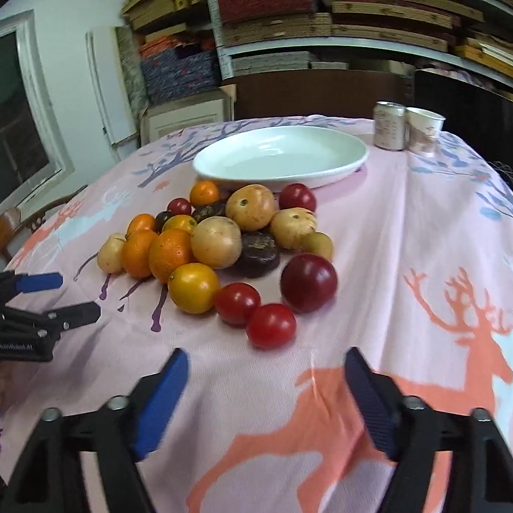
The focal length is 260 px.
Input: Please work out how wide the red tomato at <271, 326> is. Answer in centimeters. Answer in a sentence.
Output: The red tomato at <271, 326> measures 3.2 centimeters across.
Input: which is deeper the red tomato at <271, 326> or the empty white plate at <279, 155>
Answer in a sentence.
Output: In this photo, of the red tomato at <271, 326> and the empty white plate at <279, 155>, the more distant one is the empty white plate.
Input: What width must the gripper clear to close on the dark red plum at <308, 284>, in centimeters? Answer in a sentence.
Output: The dark red plum at <308, 284> is roughly 4.0 centimeters across.
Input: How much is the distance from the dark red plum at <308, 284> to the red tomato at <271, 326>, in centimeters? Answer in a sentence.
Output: The estimated distance from the red tomato at <271, 326> to the dark red plum at <308, 284> is 3.6 centimeters.
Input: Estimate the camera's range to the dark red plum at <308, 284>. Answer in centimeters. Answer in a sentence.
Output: Seen from the camera, the dark red plum at <308, 284> lies at a depth of 16.3 centimeters.
